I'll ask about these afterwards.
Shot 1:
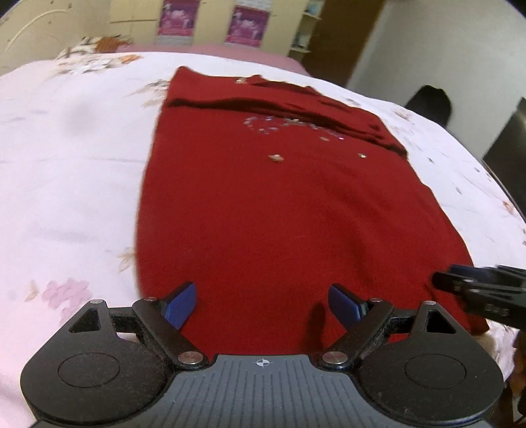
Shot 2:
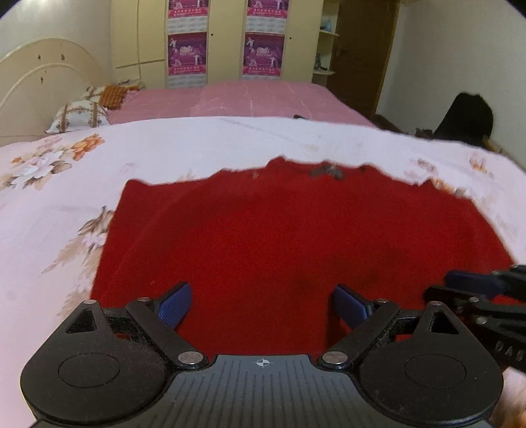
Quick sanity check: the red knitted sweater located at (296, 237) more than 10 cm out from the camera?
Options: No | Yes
Yes
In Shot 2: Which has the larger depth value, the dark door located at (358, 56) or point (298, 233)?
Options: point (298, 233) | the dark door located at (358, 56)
the dark door located at (358, 56)
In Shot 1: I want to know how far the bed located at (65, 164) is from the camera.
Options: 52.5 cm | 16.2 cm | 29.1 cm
16.2 cm
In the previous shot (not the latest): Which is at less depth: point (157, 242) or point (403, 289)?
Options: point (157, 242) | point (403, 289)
point (157, 242)
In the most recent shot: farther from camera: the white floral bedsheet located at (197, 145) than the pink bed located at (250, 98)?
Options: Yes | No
No
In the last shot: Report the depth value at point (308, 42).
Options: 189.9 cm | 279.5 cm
189.9 cm
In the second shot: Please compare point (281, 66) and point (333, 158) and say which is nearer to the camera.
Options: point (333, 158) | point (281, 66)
point (333, 158)
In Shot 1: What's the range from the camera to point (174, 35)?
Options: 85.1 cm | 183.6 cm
183.6 cm
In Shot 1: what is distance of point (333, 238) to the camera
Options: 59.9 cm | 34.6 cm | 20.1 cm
20.1 cm
